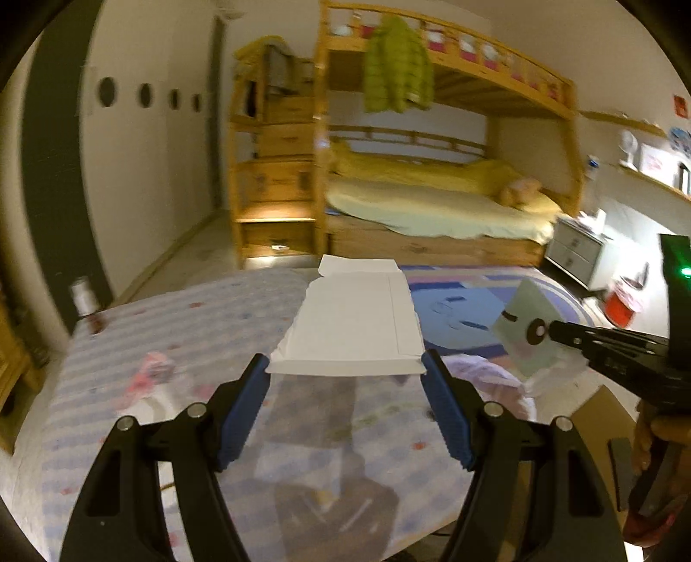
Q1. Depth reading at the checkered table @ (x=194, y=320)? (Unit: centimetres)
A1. 33.6 centimetres

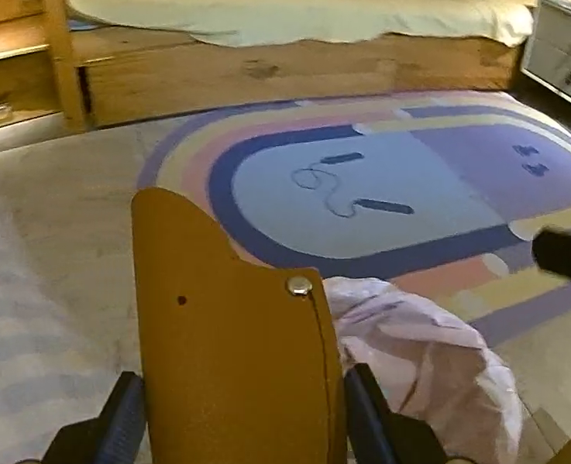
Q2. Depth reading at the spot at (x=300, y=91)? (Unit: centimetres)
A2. 135.4 centimetres

